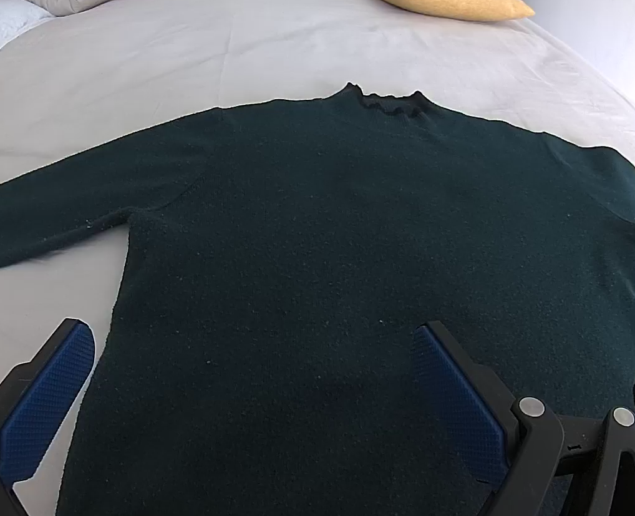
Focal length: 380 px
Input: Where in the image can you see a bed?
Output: column 201, row 48
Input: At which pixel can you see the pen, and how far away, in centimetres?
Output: no pen in this image
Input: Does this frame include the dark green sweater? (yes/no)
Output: yes
